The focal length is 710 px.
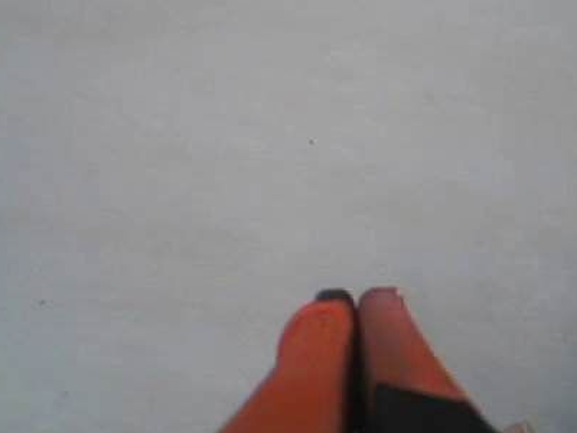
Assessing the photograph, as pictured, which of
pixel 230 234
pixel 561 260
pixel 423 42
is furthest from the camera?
pixel 423 42

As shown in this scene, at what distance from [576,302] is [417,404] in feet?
1.13

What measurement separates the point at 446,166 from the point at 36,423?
0.795 feet

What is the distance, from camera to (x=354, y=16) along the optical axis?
0.43 metres

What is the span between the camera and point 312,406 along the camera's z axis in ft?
0.27

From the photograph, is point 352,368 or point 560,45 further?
point 560,45

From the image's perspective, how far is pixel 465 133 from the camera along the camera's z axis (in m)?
0.42

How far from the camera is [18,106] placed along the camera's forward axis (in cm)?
35.8

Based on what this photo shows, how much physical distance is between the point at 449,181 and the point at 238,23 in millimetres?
152

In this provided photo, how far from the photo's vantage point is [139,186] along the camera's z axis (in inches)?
14.05

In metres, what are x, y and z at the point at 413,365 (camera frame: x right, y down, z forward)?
(0.016, 0.019, 0.091)

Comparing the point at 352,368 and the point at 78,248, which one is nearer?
the point at 352,368

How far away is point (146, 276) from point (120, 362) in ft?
0.13

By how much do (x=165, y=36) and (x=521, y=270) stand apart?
236 mm

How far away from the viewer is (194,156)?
370mm

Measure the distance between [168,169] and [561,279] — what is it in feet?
0.74

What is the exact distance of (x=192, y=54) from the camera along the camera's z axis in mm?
393

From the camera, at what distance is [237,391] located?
1.087 feet

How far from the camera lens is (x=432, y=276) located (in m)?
0.38

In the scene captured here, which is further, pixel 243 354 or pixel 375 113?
pixel 375 113

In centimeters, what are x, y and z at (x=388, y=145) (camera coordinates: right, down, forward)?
(5.7, -4.1, 40.2)

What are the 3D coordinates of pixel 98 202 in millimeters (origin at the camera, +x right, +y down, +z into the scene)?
(-90, -7, 349)

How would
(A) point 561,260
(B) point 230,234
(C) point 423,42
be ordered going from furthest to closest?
(C) point 423,42 > (A) point 561,260 > (B) point 230,234
